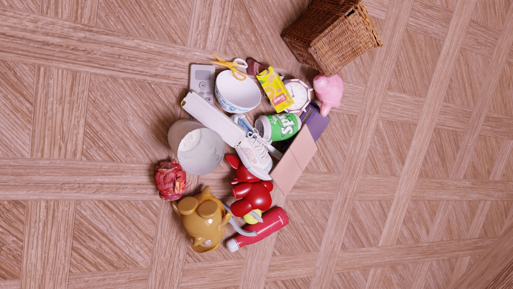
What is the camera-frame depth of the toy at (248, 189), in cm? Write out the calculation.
Edges: (238, 157), (238, 217)
Actual size parallel to the image plane ~ 19.4 cm
Apparent size = 217 - 157 = 60 px
Focal length ~ 370 px
Distance = focal length * actual size / apparent size = 370 * 19.4 / 60 = 119.6 cm
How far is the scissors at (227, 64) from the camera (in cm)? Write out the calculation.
Edges: (210, 60), (247, 67)
Actual size parallel to the image plane ~ 11.1 cm
Apparent size = sqrt((247 - 210)**2 + (67 - 60)**2) = 38 px
Distance = focal length * actual size / apparent size = 370 * 11.1 / 38 = 108.1 cm
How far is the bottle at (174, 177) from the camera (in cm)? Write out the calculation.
Edges: (172, 159), (172, 200)
Actual size parallel to the image plane ~ 12.3 cm
Apparent size = 200 - 159 = 41 px
Distance = focal length * actual size / apparent size = 370 * 12.3 / 41 = 111.0 cm
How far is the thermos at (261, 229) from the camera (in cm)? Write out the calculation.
Edges: (227, 249), (285, 212)
Actual size parallel to the image plane ~ 24.3 cm
Apparent size = sqrt((285 - 227)**2 + (249 - 212)**2) = 69 px
Distance = focal length * actual size / apparent size = 370 * 24.3 / 69 = 130.3 cm
